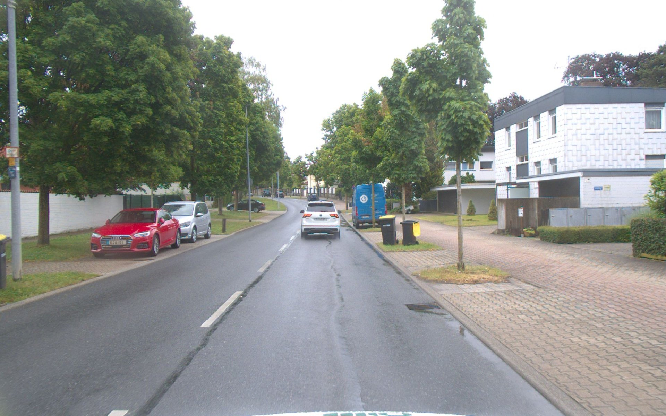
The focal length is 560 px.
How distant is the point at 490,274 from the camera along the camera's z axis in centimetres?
1133

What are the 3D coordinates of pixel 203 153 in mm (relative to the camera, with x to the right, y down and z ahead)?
(-9626, -3454, 39931)

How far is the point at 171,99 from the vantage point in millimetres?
17640

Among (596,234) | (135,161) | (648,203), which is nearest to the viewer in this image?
(648,203)

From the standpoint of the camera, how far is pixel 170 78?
1753 centimetres

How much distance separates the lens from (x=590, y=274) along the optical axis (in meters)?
11.0

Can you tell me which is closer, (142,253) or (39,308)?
(39,308)

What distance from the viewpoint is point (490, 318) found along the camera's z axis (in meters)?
7.51

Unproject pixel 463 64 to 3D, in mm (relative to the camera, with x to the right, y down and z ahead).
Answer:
(2584, -2771, 11608)

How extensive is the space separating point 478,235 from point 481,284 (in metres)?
13.5

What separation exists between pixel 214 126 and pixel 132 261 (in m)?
30.0

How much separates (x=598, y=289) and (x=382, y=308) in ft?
12.0

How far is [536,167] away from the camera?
3555 centimetres

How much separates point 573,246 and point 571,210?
5.92 meters

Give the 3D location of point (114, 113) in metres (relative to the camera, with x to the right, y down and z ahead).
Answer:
(-6.66, -2.59, 16.66)

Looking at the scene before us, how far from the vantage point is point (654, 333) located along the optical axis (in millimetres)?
6335

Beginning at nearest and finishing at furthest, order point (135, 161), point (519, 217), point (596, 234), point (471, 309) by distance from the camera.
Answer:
1. point (471, 309)
2. point (596, 234)
3. point (135, 161)
4. point (519, 217)

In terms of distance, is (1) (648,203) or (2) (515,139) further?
(2) (515,139)

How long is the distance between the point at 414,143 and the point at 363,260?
6090 mm

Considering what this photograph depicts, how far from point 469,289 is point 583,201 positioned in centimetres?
1539

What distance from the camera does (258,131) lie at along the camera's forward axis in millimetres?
50468

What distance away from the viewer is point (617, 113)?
1219 inches

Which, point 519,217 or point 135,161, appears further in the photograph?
point 519,217
